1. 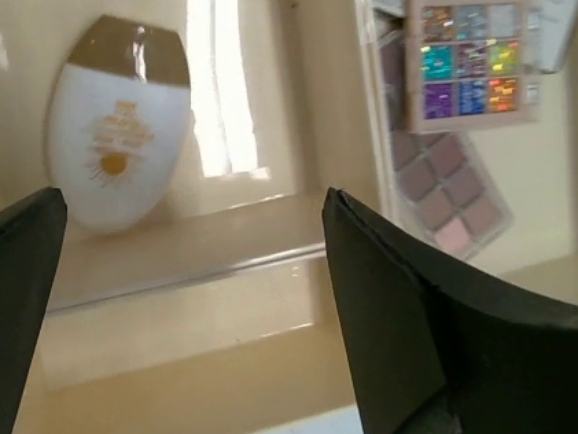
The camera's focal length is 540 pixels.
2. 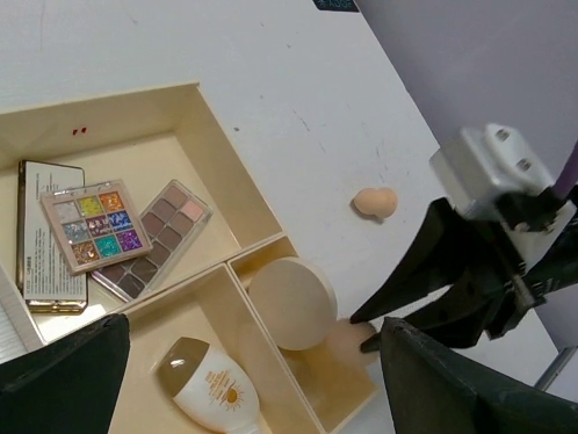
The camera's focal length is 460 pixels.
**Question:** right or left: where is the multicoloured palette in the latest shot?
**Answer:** left

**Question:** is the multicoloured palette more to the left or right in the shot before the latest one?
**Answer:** right

